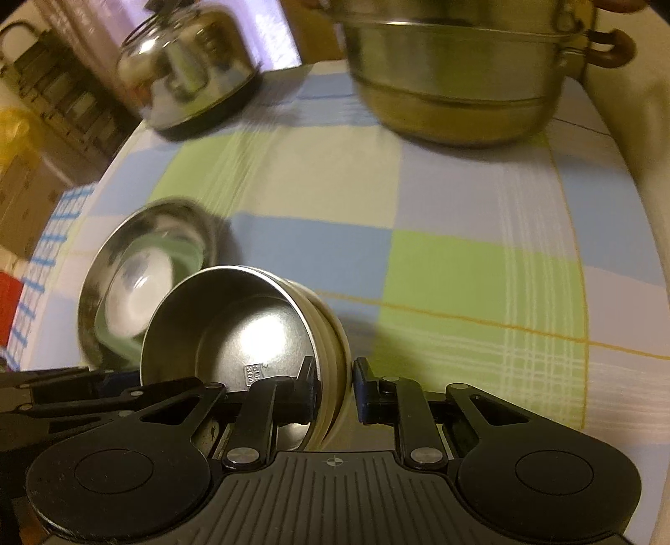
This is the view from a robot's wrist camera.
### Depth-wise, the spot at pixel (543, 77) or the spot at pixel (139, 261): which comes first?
The spot at pixel (543, 77).

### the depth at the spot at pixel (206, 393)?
About 85 mm.

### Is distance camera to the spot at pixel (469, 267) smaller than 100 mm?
No.

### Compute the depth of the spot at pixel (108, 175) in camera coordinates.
About 456 mm.

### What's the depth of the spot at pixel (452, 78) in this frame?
About 203 mm.

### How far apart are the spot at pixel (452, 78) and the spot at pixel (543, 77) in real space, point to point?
About 88 mm.

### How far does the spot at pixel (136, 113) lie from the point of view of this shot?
About 1617 mm.

